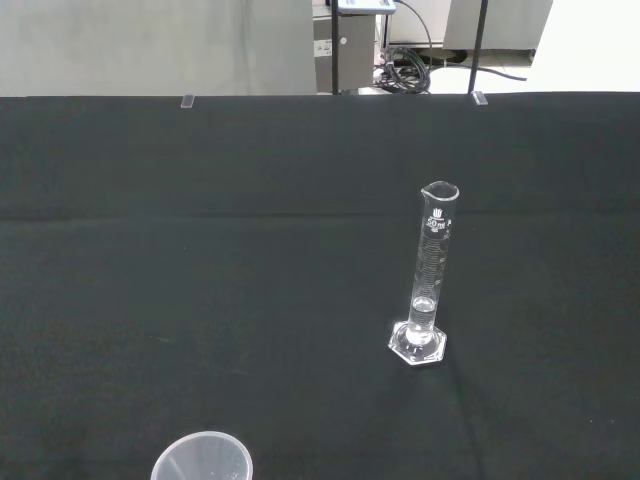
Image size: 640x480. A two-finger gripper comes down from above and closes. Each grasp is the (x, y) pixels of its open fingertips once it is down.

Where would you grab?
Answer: [[406, 215], [465, 224]]

